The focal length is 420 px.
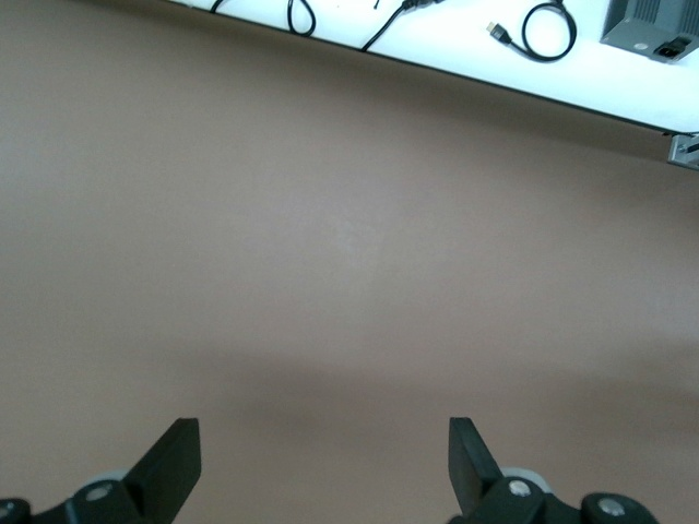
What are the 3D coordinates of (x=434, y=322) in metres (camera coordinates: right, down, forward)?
(0.113, 0.078, 0.590)

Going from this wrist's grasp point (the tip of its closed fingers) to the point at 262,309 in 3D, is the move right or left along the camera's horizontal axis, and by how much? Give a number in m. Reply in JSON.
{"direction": "left", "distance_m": 0.113}

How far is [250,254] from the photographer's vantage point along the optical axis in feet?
1.92

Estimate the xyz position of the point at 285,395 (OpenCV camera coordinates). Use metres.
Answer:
(-0.092, 0.176, 0.578)

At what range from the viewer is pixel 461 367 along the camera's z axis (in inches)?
23.20

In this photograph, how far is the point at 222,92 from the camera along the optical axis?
591mm

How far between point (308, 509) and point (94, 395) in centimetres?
32.8

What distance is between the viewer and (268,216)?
587mm

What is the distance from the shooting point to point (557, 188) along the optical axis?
0.60m

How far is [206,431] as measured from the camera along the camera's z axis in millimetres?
571

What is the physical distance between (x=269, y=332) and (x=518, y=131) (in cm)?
45.4

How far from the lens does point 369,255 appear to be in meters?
0.59

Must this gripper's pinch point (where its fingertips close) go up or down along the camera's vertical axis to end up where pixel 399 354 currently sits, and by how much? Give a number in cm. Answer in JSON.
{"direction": "down", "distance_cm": 5.9}

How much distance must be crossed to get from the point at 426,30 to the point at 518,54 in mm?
129

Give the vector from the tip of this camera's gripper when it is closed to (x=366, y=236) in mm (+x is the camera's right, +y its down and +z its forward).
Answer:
(29, -105, 427)

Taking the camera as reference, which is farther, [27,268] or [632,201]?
[632,201]

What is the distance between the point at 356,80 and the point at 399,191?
17.0 cm

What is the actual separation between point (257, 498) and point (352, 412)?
173mm

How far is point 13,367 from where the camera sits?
564 millimetres

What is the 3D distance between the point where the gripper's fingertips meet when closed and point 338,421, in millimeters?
442

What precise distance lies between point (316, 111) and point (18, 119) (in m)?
0.41

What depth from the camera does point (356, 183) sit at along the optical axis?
593 mm

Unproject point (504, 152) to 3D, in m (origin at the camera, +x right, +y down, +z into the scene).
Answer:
(0.216, -0.164, 0.604)
